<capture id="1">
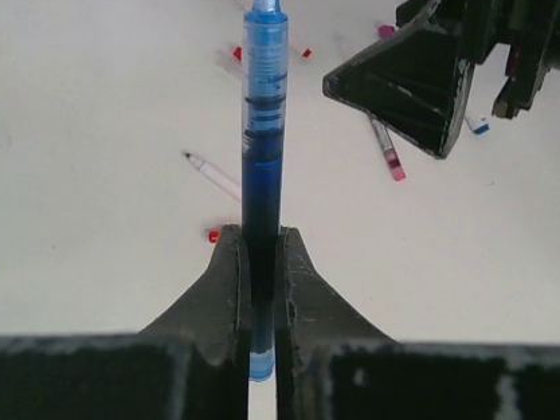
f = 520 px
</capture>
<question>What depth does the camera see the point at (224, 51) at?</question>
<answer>Somewhere near 17.3 inches.</answer>
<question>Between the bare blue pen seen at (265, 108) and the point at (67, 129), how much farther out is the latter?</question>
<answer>Looks like 10.5 inches.</answer>
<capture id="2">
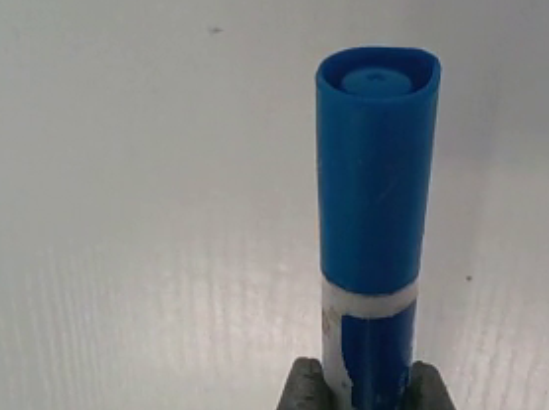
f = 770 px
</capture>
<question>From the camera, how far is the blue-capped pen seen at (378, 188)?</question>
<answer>4.0 inches or so.</answer>
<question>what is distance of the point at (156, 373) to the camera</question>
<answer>8.9 inches.</answer>
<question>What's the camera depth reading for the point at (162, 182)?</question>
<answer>It's roughly 8.0 inches from the lens.</answer>
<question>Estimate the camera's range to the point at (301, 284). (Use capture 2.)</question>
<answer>About 7.9 inches.</answer>
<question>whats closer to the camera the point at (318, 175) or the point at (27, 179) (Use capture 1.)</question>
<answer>Pretty sure it's the point at (27, 179).</answer>
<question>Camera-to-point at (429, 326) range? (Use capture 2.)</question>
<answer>Its depth is about 7.6 inches.</answer>
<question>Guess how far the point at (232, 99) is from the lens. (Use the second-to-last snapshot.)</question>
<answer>16.9 inches, roughly.</answer>
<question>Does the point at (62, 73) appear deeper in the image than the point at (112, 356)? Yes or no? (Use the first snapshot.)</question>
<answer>yes</answer>
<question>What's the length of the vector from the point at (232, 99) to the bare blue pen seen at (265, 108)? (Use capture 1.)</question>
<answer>About 13.0 inches, straight-line.</answer>
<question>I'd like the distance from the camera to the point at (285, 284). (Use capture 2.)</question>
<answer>Estimated at 8.0 inches.</answer>
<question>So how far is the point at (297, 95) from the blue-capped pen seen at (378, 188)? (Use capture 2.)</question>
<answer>Roughly 3.4 inches.</answer>
